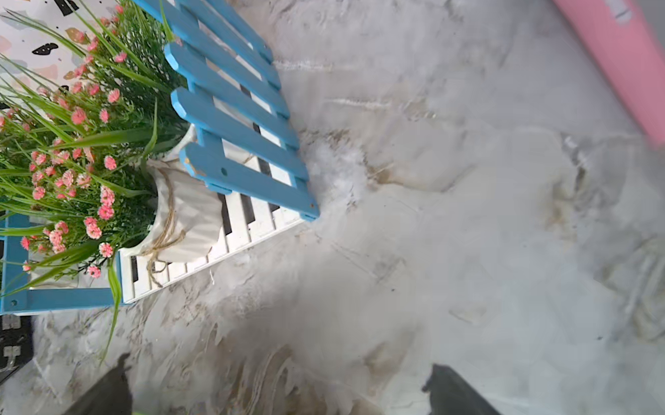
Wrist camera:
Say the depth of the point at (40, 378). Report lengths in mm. ~479 mm
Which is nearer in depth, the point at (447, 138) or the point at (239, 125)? the point at (239, 125)
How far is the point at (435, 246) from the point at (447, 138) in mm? ~84 mm
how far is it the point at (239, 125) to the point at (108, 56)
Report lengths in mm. ~122 mm
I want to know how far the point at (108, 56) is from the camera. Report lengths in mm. ~244 mm
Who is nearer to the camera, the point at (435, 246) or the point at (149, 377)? the point at (435, 246)
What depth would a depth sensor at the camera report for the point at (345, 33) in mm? ~352 mm
